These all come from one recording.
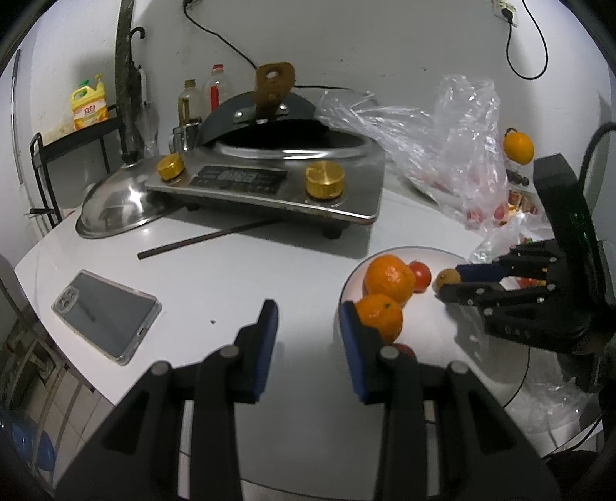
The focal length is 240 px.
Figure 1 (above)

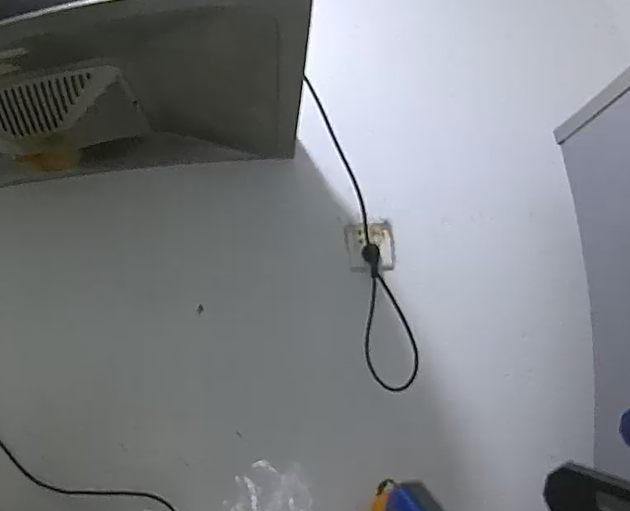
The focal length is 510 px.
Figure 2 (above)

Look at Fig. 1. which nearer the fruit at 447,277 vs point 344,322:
point 344,322
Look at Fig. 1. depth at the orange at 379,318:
14.5 cm
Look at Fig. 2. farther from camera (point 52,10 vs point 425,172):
point 425,172
